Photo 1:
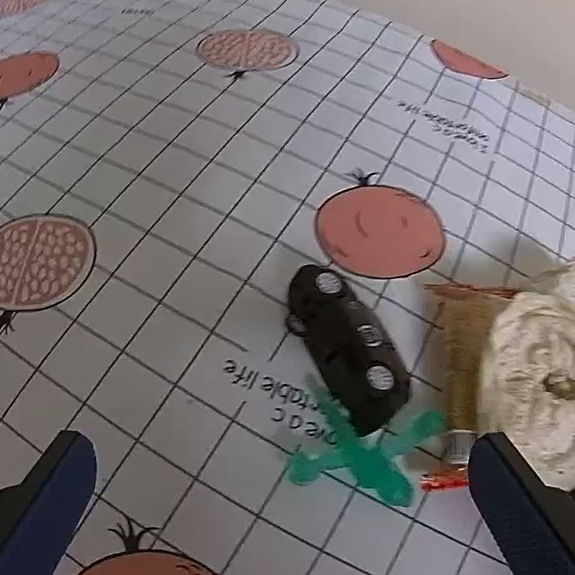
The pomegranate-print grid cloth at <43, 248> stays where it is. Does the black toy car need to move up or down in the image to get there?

up

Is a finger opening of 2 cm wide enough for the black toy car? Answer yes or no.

no

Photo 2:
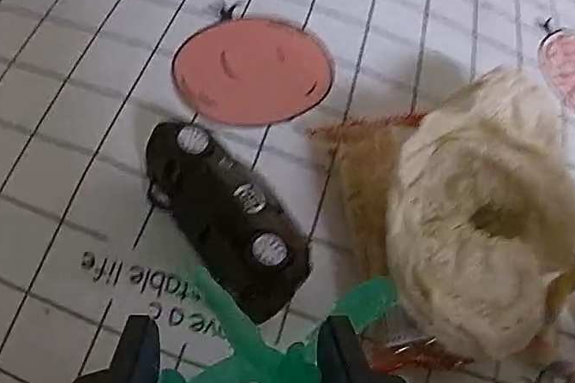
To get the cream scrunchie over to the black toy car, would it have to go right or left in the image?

left

